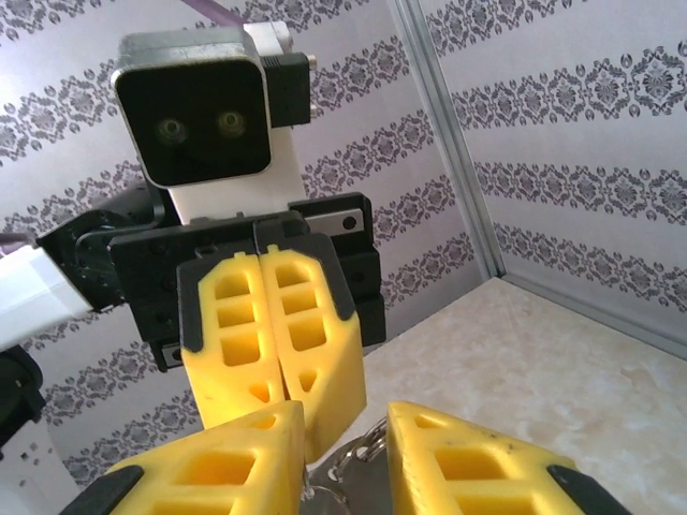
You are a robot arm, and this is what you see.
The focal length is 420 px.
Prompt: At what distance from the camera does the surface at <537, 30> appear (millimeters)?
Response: From the viewpoint of this photo, the surface at <537, 30> is 538 mm away.

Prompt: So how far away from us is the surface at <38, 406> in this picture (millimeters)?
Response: Seen from the camera, the surface at <38, 406> lies at a depth of 385 mm.

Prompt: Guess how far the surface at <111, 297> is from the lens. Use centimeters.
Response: The surface at <111, 297> appears at a camera distance of 25.2 cm.

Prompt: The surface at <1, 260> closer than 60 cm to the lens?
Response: Yes.

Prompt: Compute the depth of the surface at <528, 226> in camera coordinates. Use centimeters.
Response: The camera sees the surface at <528, 226> at a depth of 76.2 cm.

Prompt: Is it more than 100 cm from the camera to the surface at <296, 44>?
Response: No.

